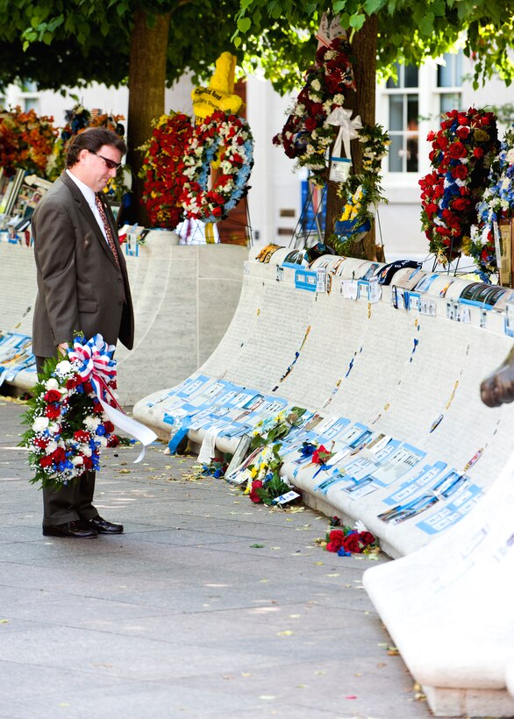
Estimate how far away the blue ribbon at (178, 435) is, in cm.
1609.8
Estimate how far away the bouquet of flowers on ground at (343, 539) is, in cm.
1141.7
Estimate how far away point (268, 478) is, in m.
13.768
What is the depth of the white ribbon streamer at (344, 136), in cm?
1803.5
